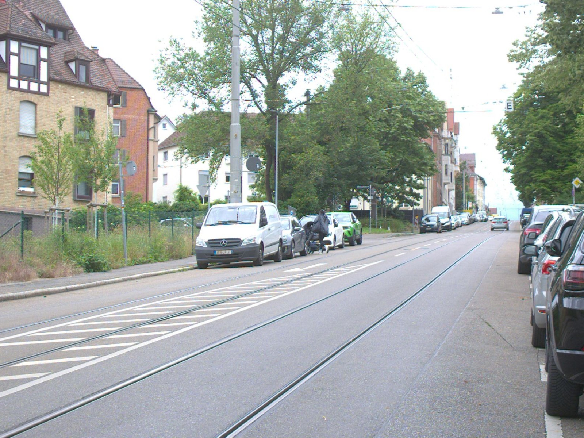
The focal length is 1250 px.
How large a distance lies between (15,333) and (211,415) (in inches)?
275

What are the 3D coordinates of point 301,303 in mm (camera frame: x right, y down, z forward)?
(158, 1355, 20080)

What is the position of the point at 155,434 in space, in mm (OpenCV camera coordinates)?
(-925, 1451, 8472)

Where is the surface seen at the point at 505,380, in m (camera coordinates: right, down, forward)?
(1.92, 1.44, 11.26)

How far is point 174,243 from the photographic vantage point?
39.1 meters

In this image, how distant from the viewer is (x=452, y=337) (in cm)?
1506

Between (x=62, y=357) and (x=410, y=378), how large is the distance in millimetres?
3825

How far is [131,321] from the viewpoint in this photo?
56.5 ft

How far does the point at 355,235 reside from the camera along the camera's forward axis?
5184cm

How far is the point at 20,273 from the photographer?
26484mm

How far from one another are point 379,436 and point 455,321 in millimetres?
9172

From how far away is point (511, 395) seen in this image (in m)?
10.4

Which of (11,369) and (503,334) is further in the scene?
(503,334)

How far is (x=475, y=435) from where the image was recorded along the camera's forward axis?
8.62 metres

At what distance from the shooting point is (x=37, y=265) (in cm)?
2775

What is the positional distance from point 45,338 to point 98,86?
5642 centimetres

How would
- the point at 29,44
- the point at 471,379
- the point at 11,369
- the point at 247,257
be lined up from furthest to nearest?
1. the point at 29,44
2. the point at 247,257
3. the point at 11,369
4. the point at 471,379

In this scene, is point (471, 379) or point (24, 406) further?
point (471, 379)

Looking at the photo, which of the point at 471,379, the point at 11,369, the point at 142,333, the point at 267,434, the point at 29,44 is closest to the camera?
the point at 267,434

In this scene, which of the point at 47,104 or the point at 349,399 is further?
the point at 47,104

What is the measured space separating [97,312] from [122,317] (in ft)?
2.69

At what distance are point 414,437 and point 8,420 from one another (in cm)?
299

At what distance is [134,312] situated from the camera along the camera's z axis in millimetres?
18666
